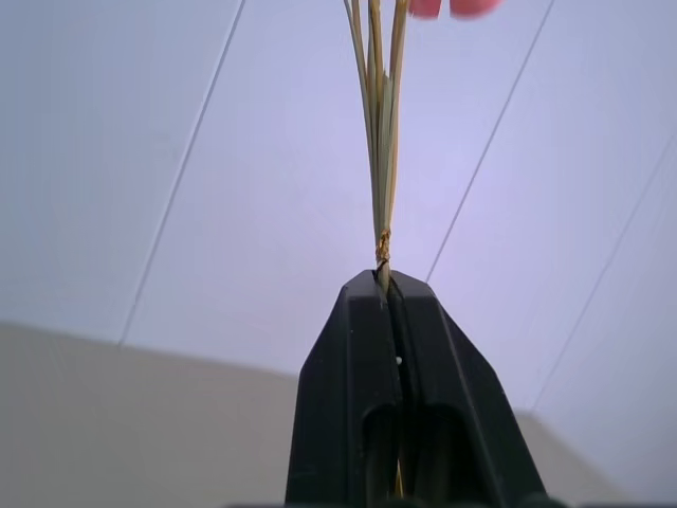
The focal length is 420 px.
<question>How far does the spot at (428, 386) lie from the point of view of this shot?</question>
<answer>6.2 cm</answer>
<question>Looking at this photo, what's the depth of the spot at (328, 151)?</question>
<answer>54.8 cm</answer>
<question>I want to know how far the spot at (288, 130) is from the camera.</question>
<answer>52.1 cm</answer>
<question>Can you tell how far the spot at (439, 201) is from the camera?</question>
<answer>63.8 cm</answer>
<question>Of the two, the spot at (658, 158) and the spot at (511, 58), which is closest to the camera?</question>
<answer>the spot at (511, 58)</answer>
